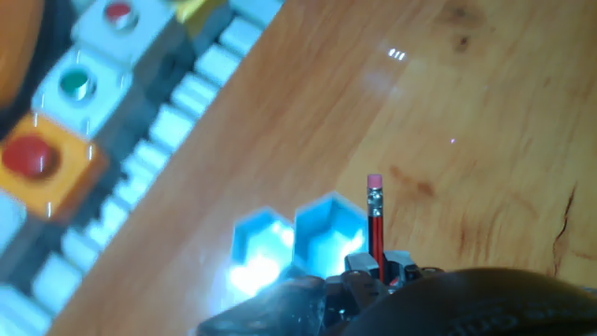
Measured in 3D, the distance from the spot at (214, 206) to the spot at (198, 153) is 6.1 cm.
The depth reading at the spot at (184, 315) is 39.9 cm.
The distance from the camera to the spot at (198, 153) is 44.9 cm.
